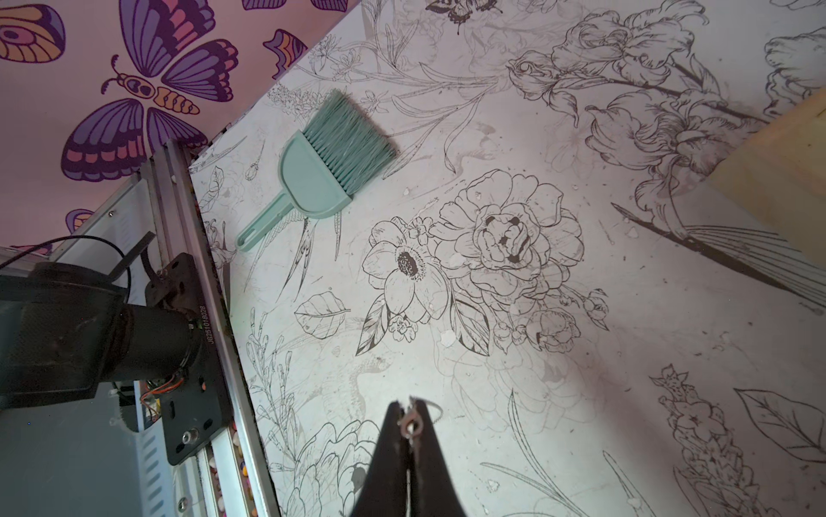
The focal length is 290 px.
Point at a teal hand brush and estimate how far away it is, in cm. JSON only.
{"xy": [334, 155], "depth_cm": 30.7}
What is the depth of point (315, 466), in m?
0.23
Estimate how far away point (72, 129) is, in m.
0.38
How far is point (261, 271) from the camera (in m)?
0.31
